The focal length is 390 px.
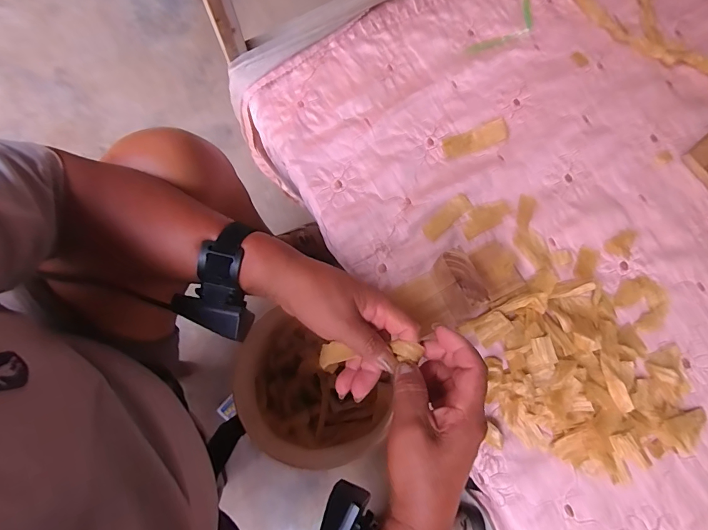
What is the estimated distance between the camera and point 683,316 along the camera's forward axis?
1.588 ft

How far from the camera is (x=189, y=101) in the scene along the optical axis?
3.301 feet

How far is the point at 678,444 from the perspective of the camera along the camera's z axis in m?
0.444

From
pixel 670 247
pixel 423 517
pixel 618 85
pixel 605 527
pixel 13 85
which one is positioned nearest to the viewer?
pixel 423 517

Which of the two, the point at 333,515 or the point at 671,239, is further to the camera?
the point at 671,239

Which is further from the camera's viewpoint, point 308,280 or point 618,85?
point 618,85

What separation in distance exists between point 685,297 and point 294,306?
48.9 cm

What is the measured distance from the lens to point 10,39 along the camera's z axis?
1.051 meters

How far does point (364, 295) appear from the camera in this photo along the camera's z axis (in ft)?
1.099

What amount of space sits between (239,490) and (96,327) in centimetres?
48.5

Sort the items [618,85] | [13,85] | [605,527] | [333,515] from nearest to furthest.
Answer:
[333,515] → [605,527] → [618,85] → [13,85]

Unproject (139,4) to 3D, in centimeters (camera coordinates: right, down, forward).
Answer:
(-59.2, -71.9, 108.1)

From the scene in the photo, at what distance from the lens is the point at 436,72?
572mm

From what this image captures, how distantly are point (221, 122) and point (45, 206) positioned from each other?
0.763 metres

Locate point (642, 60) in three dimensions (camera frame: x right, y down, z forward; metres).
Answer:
(0.418, -0.296, 0.569)

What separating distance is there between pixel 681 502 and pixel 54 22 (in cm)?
163.4

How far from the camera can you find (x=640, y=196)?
0.522 m

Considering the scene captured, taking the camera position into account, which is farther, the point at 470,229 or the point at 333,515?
the point at 470,229

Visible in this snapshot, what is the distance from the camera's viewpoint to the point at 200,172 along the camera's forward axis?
1.329ft

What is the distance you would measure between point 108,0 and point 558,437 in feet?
4.764

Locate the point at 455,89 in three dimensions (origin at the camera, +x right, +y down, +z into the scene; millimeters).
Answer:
(145, -252, 565)

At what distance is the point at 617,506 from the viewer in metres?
0.439

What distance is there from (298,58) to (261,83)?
6.9cm
